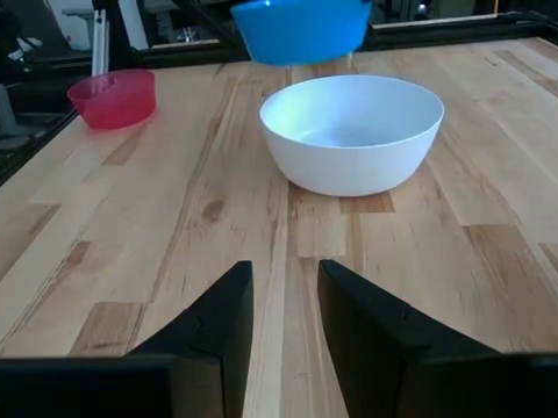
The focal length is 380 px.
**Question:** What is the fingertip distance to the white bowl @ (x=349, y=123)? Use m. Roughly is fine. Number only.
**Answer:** 0.33

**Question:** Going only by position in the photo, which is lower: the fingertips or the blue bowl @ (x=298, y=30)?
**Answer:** the fingertips

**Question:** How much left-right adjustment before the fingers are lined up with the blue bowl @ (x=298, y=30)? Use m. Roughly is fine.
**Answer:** right by 0.02

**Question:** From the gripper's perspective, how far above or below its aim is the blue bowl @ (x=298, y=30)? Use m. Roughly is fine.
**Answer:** up by 0.08

